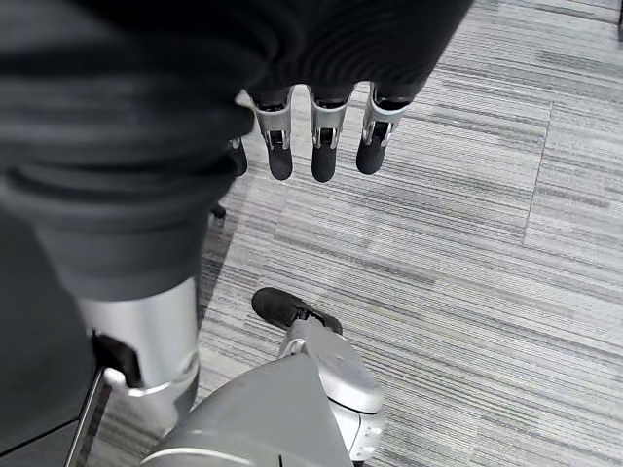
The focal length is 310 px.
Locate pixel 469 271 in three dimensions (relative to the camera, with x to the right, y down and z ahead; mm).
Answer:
(303, 44, 539)

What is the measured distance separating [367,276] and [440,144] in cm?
28.7

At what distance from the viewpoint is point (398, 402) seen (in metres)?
0.525

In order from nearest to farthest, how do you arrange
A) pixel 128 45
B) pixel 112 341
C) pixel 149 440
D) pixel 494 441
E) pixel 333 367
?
pixel 128 45, pixel 112 341, pixel 333 367, pixel 494 441, pixel 149 440

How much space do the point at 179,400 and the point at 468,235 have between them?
565mm

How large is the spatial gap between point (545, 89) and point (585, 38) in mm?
136

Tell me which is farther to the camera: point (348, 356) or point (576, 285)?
point (576, 285)

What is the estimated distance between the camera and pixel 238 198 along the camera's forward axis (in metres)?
0.630

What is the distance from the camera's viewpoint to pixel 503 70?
0.583m

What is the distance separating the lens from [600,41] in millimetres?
561

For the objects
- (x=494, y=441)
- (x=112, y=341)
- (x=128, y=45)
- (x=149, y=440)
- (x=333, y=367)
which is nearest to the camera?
(x=128, y=45)

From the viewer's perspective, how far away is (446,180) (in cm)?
57.0

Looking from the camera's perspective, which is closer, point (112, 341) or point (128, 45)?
point (128, 45)

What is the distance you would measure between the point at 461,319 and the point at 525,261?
0.484ft

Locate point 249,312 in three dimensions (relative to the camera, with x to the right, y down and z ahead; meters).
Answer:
(-0.091, 0.127, 0.589)

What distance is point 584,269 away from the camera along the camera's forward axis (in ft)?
1.677

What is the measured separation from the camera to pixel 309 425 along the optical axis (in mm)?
144

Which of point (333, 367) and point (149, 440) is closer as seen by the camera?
point (333, 367)

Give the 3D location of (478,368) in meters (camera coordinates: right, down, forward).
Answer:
(0.304, 0.203, 0.514)

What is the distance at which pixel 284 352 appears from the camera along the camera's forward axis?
1.007 feet

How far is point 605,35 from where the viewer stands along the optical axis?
1.839ft

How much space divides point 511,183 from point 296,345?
0.505 metres

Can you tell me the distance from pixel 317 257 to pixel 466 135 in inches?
14.15
